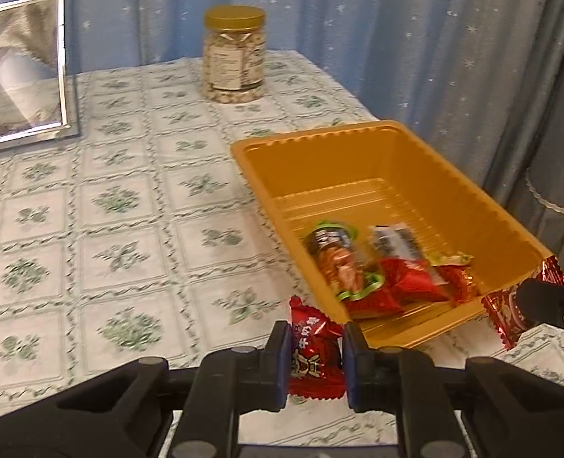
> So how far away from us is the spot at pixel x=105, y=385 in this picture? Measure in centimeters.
about 8.4 centimeters
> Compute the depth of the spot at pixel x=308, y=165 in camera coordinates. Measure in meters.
about 0.459 meters
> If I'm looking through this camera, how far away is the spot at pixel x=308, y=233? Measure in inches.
about 16.6 inches
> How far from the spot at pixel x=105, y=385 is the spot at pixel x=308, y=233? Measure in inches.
about 13.6 inches
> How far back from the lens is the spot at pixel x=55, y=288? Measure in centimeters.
about 34.3 centimeters
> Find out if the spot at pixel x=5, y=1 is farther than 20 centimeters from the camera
yes
